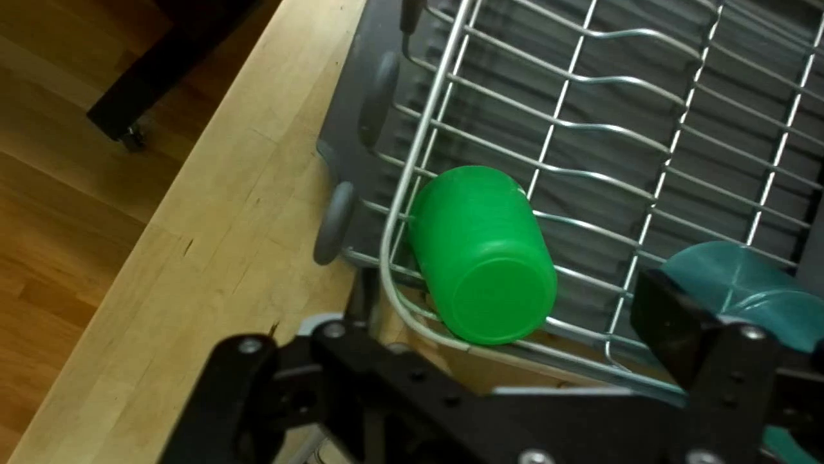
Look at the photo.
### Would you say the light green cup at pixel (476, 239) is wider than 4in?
no

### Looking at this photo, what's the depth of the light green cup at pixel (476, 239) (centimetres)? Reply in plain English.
Measured from the camera, the light green cup at pixel (476, 239) is 21.3cm away.

